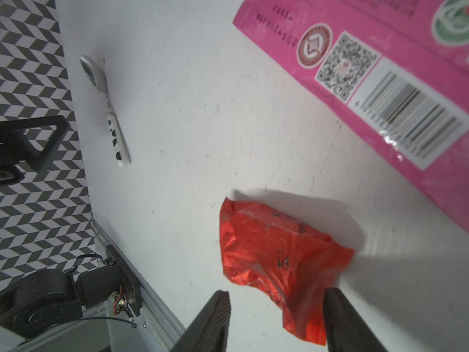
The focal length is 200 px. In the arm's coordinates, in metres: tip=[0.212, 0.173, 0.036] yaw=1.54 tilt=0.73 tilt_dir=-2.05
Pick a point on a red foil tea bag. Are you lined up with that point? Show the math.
Red foil tea bag: at (273, 249)
Where the gripper would land if lowered vertically: (268, 290)
Offset right in the image ~ -0.002 m
Offset up in the image ~ 0.018 m
Image right, in the arm's axes = (cos(yaw), sin(yaw)) = (cos(1.54), sin(1.54)) = (0.031, 1.000)
Image up, in the arm's axes = (-sin(yaw), cos(yaw)) = (-1.000, 0.031)
Move = offset right * image right + offset up * image up = -0.002 * (0.031, 1.000) + 0.018 * (-1.000, 0.031) = (-0.018, -0.001) m
New position = tip + move = (0.212, 0.173) + (-0.018, -0.001) = (0.194, 0.172) m
Distance to move = sqrt((-0.018)**2 + (-0.001)**2) = 0.018 m
Lined up (within 0.02 m)? 0.018 < 0.02, so yes
